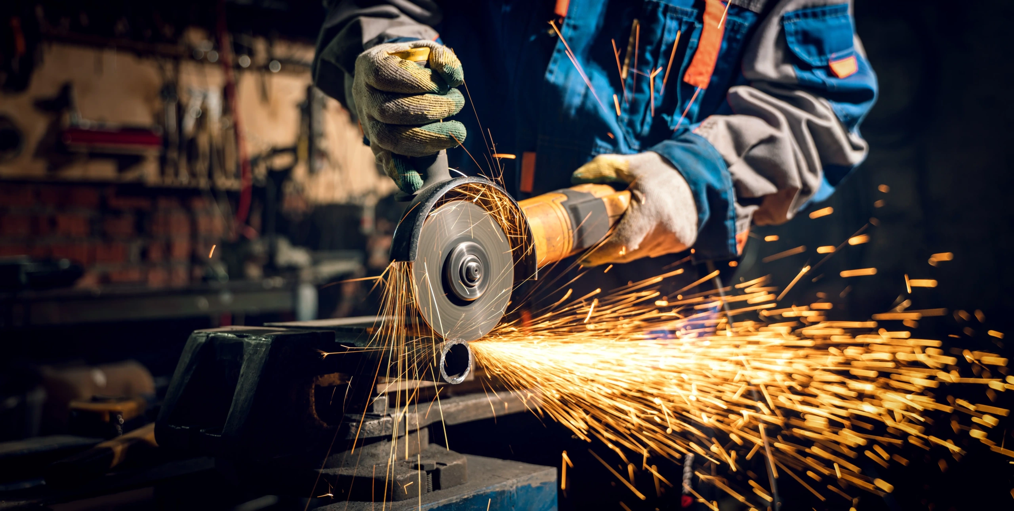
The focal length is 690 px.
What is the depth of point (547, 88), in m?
0.796
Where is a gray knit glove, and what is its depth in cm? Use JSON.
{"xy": [646, 209], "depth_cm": 68.8}
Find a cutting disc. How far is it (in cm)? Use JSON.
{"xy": [462, 271], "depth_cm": 54.5}
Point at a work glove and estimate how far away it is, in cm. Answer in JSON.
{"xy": [406, 106], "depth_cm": 57.5}
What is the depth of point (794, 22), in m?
0.826
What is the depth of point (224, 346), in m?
0.596
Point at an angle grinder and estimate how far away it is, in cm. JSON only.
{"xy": [488, 240], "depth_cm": 57.6}
